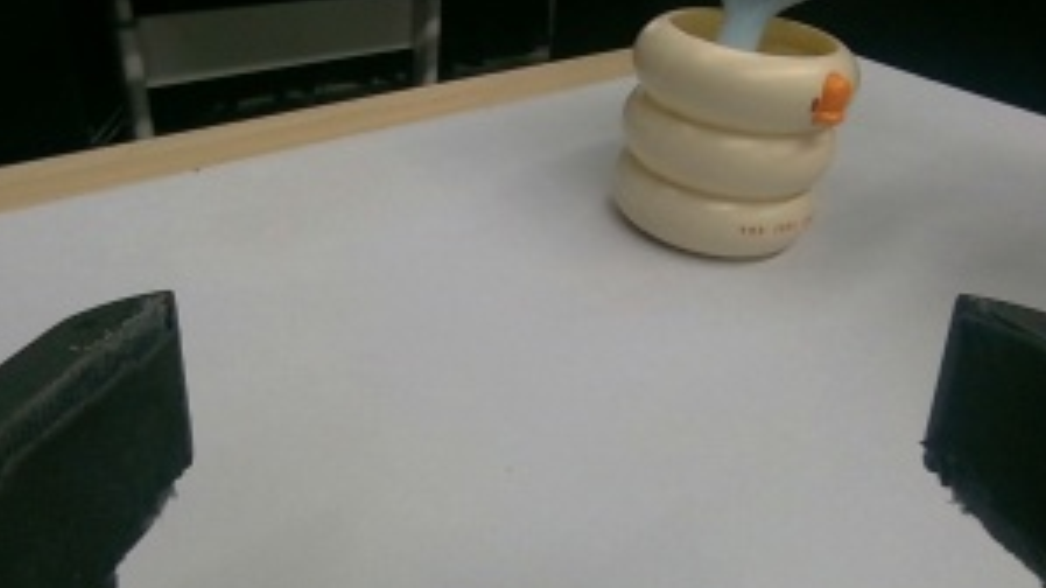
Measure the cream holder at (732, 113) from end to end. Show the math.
Physical size ≈ 9.7 cm
Opposite edges: (622, 115), (833, 152)
Size in the image = √((833 − 622)² + (152 − 115)²) = 214 px
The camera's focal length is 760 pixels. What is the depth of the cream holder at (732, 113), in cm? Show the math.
Depth = focal length × physical size / size in the image = 760 × 9.7 / 214 = 34.4 cm
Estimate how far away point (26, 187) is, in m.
0.406
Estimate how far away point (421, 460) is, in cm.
24.4
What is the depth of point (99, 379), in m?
0.069
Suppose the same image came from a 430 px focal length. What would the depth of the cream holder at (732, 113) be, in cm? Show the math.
Depth = focal length × physical size / size in the image = 430 × 9.7 / 214 = 19.5 cm
